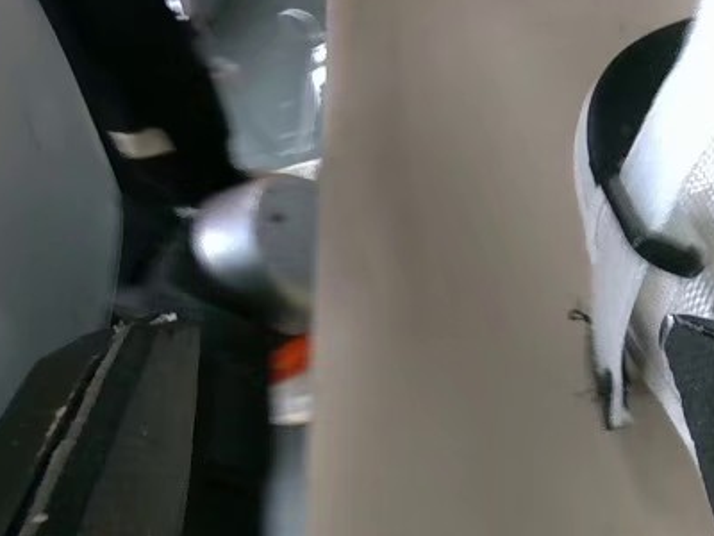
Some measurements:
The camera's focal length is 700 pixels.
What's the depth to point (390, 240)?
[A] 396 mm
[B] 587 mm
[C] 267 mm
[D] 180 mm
[D] 180 mm
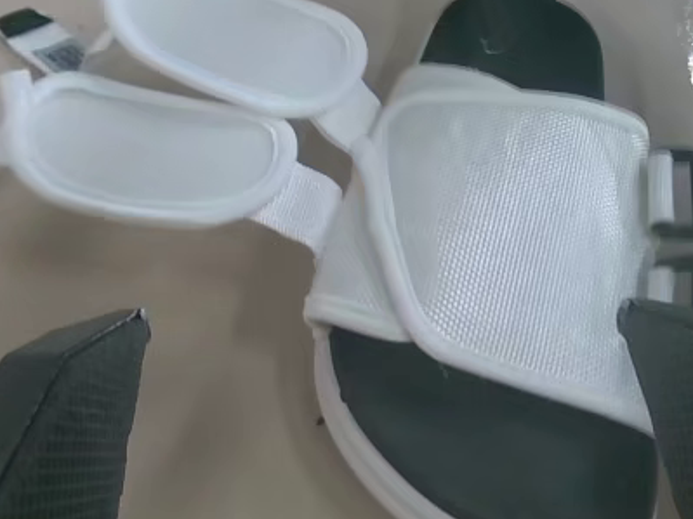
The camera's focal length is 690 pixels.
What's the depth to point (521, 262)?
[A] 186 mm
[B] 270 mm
[A] 186 mm
